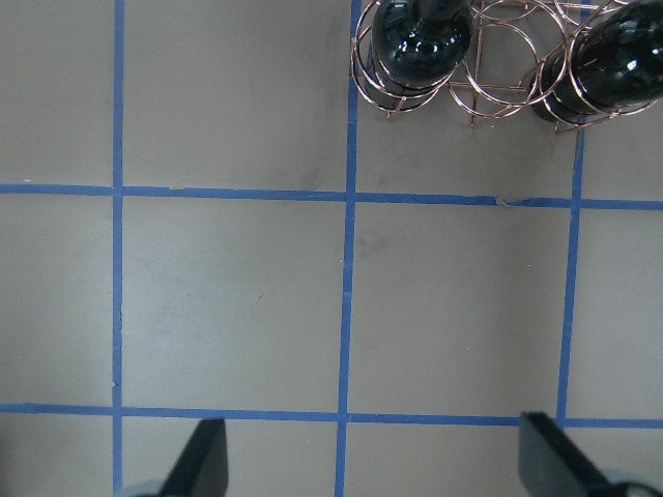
Checking alignment with the basket near (487, 61): does the arm go left or right? Answer in JSON.
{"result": "right"}
Report the distance the basket near (487, 61) lies ahead of the fingertips along the gripper's heading. Report lengths in cm. Answer in JSON.
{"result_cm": 35.1}
